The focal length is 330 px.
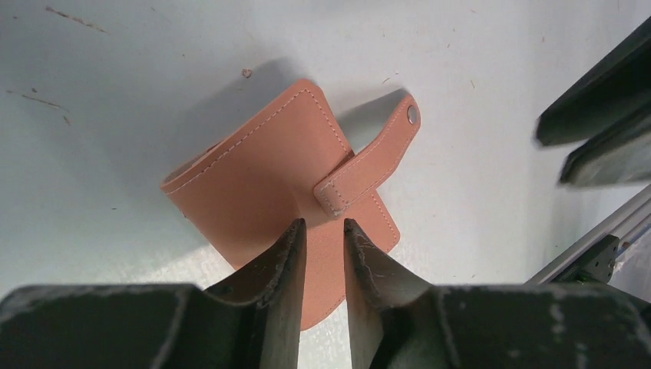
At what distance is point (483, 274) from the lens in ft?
0.91

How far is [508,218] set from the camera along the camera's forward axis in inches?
10.73

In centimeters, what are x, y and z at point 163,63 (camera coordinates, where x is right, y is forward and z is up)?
(-6.0, 12.1, 4.5)

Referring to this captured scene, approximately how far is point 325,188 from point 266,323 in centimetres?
9.4

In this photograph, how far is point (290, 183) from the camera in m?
0.14

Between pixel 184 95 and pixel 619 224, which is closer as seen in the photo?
pixel 184 95

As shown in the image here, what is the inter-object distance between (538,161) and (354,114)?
0.630 ft

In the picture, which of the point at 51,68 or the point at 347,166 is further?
the point at 347,166

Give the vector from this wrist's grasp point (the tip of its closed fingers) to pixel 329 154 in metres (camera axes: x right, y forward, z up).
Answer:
(0.003, -0.006, 0.031)

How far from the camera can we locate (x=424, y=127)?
7.68 inches

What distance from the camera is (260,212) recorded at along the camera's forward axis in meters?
0.14

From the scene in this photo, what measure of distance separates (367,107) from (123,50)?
108 millimetres

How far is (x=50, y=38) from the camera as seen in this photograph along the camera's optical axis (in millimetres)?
104

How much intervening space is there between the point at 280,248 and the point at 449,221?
6.46 inches

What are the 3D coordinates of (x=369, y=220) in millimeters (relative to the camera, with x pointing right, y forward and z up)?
(22, 170, -18)

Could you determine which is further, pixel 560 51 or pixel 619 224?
pixel 619 224

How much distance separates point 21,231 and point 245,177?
0.256 ft

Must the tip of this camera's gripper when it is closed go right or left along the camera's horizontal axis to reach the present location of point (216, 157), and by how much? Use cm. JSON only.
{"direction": "left", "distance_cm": 4.0}

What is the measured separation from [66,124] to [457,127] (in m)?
0.20

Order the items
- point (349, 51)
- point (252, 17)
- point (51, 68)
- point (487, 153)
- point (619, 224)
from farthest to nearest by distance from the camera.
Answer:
point (619, 224) > point (487, 153) > point (349, 51) > point (252, 17) > point (51, 68)

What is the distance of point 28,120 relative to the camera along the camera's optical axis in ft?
0.35

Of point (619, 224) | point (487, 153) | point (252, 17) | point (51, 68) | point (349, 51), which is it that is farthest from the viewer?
point (619, 224)

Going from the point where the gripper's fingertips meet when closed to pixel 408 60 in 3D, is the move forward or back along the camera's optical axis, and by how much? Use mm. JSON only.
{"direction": "forward", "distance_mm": 27}

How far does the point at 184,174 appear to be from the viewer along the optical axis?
119 millimetres

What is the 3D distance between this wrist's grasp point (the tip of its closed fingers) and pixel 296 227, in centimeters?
2.4

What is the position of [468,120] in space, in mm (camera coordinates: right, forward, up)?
(92, 213, 42)

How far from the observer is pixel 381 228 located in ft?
0.58
